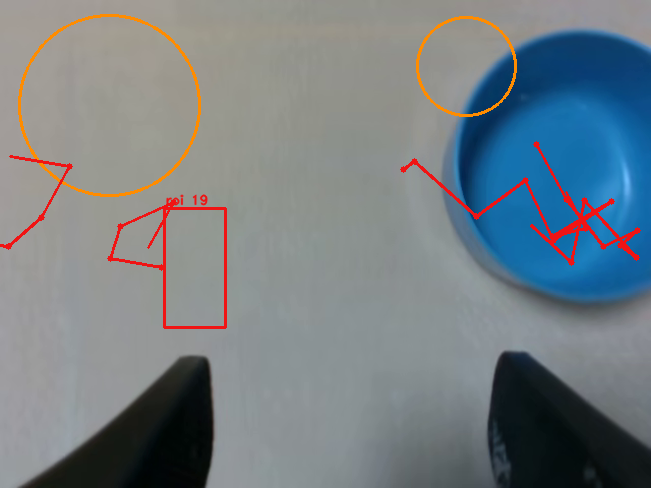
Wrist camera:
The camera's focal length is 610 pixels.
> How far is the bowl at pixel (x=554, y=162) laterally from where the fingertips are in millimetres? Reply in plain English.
Seen from the wrist camera, the bowl at pixel (x=554, y=162) is offset from the fingertips by 109 mm right.
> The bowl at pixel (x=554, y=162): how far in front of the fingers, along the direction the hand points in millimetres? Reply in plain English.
Along the gripper's pointing direction, the bowl at pixel (x=554, y=162) lies ahead of the fingertips by 199 mm.
